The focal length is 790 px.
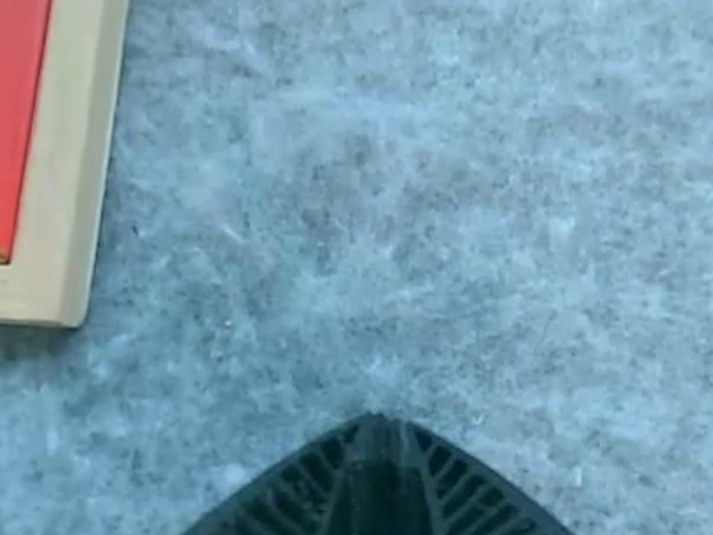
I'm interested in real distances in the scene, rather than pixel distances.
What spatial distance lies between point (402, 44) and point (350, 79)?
0.44 inches

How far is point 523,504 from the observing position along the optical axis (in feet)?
0.330

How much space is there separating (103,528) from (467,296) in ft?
0.236

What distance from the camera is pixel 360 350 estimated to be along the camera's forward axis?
134 millimetres

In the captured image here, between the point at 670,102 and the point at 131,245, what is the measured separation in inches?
3.82

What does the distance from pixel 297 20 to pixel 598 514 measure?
0.100 m

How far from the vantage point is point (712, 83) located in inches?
5.14

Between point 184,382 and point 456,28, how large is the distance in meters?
0.078

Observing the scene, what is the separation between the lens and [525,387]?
0.419 ft

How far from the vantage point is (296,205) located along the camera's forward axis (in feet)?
0.459

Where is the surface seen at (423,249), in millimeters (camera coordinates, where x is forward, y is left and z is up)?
(134, -11, 3)

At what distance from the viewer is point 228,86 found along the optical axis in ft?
0.480

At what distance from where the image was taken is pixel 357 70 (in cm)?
14.2

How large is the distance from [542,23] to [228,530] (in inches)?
3.84

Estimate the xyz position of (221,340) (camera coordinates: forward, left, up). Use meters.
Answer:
(0.138, 0.023, -0.013)

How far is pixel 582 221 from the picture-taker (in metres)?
0.130

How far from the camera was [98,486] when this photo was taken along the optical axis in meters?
0.137

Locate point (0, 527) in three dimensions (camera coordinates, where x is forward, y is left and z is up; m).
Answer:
(0.139, 0.060, -0.044)
